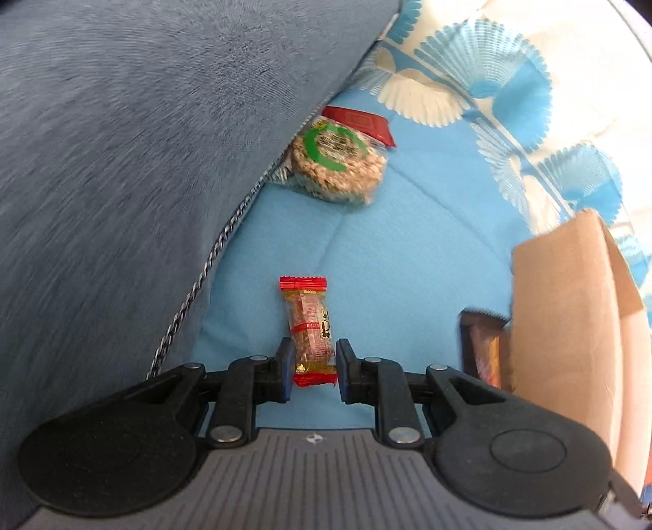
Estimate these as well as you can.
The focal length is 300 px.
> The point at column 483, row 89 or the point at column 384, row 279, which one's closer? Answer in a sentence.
When the point at column 384, row 279 and the point at column 483, row 89 are compared by distance to the camera, the closer is the point at column 384, row 279.
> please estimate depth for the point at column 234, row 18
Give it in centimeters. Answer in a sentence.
Looking through the camera, the point at column 234, row 18 is about 7 centimeters away.
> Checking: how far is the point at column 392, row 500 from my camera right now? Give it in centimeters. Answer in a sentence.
The point at column 392, row 500 appears at a camera distance of 4 centimeters.
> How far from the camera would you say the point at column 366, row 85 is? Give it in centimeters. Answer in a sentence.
From the viewpoint of this photo, the point at column 366, row 85 is 34 centimeters away.
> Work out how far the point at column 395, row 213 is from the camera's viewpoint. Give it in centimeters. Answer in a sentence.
The picture puts the point at column 395, row 213 at a depth of 26 centimeters.
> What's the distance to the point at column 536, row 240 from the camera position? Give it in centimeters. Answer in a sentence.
The point at column 536, row 240 appears at a camera distance of 30 centimeters.
